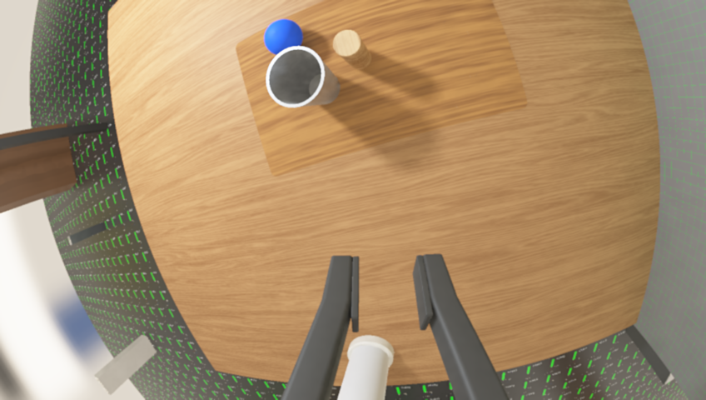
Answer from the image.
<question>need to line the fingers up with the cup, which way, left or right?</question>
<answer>Left</answer>
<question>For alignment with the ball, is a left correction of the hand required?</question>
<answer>Yes</answer>
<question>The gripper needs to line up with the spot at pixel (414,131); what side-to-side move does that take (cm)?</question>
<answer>Right by 7 centimeters</answer>
